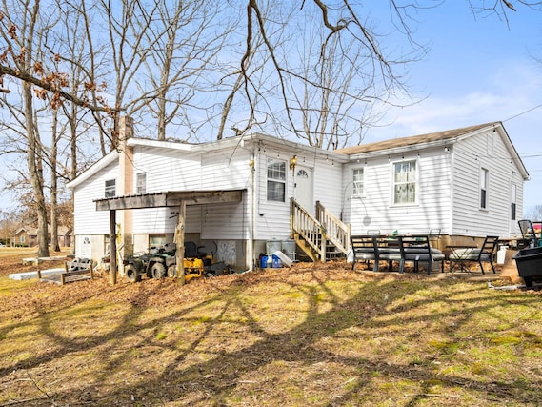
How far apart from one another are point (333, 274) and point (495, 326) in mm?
4571

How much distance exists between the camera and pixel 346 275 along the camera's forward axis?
966 centimetres

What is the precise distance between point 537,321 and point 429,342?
1.64 metres

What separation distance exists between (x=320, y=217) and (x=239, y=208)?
313 cm

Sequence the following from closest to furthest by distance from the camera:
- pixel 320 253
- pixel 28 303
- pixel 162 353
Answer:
pixel 162 353 → pixel 28 303 → pixel 320 253

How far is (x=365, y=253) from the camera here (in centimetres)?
1001

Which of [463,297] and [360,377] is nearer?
[360,377]

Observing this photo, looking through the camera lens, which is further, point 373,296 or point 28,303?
point 28,303

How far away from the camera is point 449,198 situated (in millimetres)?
12423

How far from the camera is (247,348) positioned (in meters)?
5.80

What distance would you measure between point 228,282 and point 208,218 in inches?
142

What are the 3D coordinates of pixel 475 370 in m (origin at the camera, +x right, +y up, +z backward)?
(2.15, -1.75, -4.37)

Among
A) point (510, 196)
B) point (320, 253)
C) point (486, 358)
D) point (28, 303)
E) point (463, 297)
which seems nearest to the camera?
point (486, 358)

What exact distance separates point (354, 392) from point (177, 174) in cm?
1146

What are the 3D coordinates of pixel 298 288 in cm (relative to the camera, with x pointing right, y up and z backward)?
(60, -185, -902)

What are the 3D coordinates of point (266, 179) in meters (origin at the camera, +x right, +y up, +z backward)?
(-0.14, 0.71, -12.39)

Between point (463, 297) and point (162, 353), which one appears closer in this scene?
point (162, 353)

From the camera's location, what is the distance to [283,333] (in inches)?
251

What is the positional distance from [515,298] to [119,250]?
12.6 meters

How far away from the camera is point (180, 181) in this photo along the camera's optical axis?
14312 mm

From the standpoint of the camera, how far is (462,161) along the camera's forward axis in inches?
509

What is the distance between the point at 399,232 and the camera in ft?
44.0

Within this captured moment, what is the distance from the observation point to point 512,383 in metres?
3.98
